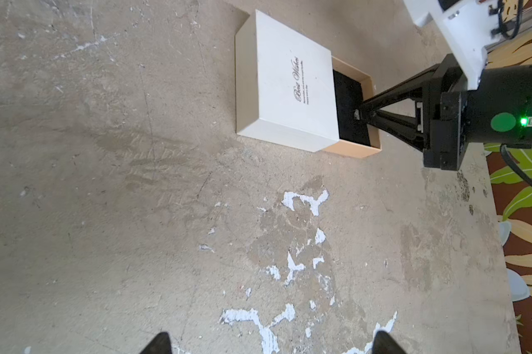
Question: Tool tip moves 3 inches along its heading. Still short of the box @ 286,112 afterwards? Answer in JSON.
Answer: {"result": true}

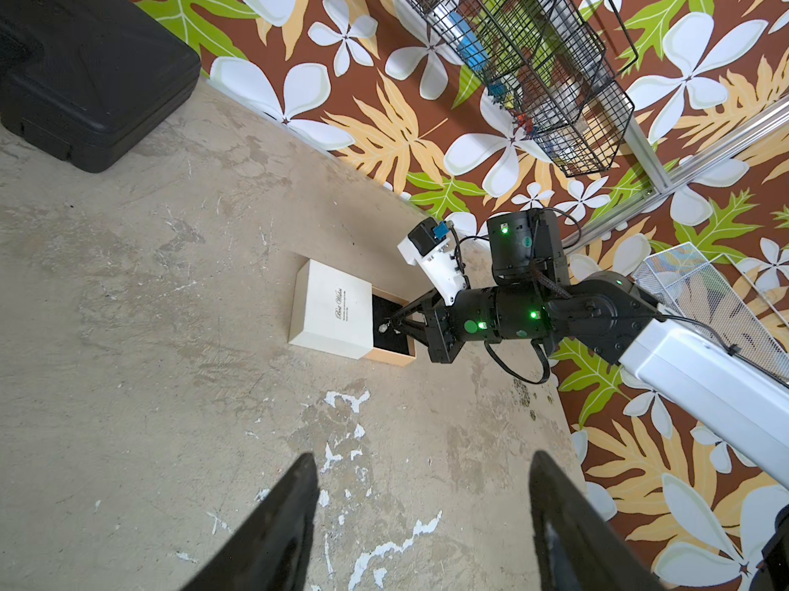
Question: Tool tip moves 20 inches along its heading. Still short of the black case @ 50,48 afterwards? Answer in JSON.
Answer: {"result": false}

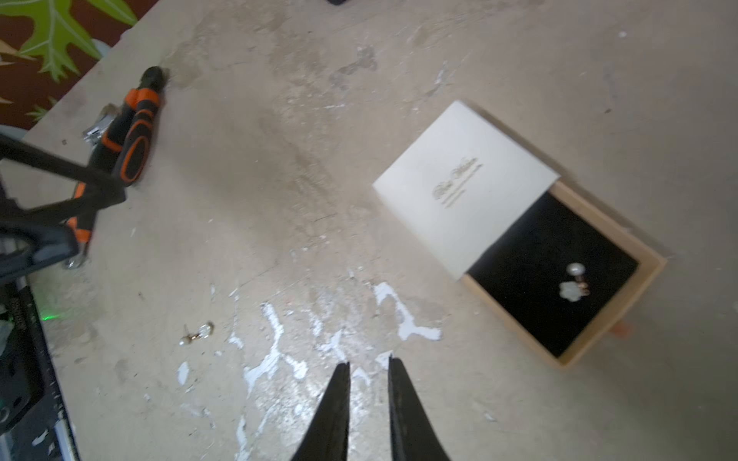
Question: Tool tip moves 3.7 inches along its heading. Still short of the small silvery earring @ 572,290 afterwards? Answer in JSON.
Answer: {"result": false}

